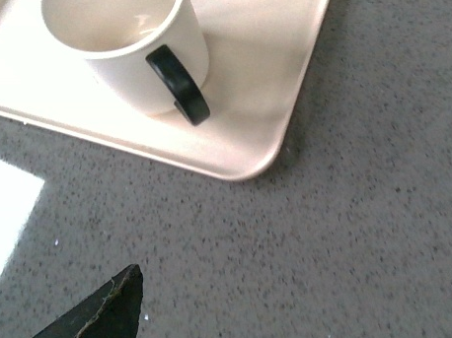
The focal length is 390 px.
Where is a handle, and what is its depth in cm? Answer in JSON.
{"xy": [165, 62], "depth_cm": 23.6}
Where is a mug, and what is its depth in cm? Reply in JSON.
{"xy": [116, 7], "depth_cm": 28.9}
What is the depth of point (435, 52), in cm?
31.4
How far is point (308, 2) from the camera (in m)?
0.334
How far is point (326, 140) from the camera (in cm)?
29.7
